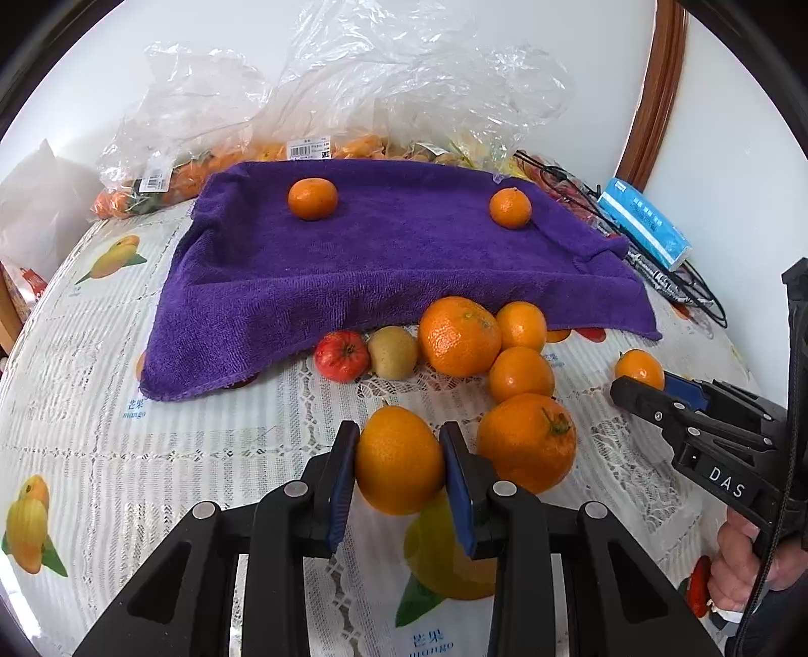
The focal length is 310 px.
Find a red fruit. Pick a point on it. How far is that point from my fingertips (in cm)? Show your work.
Where the fingertips would meet: at (397, 432), depth ≈ 13.1 cm
Red fruit: at (342, 355), depth ≈ 13.6 cm
Forward = object depth - fingertip depth = 13.6 - 13.1 = 0.5 cm
Right of the fingertips ≈ -2.4 cm
Down from the fingertips ≈ -3.3 cm
Straight-line distance = √(forward² + right² + down²) = √(0.5² + (-2.4)² + (-3.3)²) = 4.1 cm
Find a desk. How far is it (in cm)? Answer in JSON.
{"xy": [151, 455], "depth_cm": 10.4}
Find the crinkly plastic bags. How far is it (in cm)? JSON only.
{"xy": [354, 101], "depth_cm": 25.5}
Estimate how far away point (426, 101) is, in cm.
26.4
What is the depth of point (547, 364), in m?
0.141
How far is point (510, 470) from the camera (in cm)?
10.4
